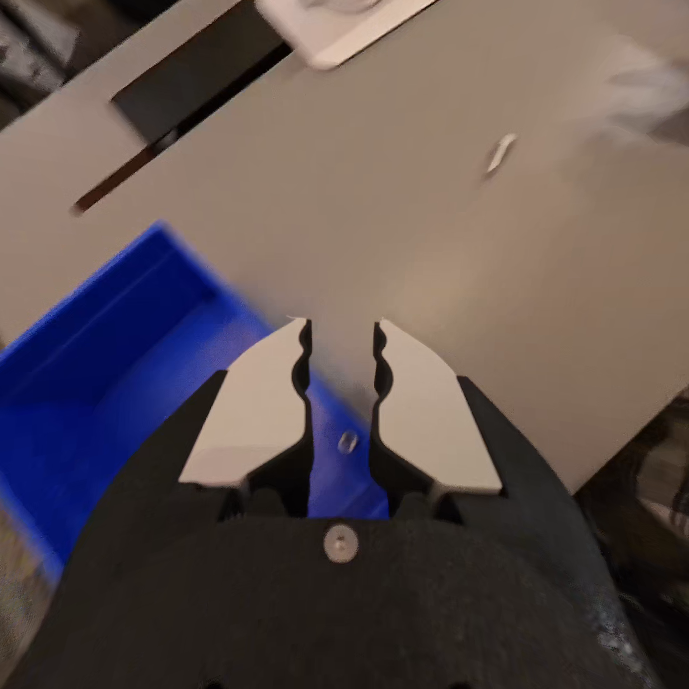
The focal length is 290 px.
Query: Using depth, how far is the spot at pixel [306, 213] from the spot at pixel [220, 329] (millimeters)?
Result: 163 mm
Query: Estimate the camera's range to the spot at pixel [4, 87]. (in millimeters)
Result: 1218 mm
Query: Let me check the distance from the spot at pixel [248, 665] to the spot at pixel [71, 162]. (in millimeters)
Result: 536 mm
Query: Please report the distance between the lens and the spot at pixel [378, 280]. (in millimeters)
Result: 314 mm
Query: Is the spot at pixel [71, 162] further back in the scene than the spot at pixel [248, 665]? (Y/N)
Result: Y
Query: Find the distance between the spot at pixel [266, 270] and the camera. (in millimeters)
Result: 324 mm
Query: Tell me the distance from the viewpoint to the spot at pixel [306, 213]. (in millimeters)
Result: 332 mm
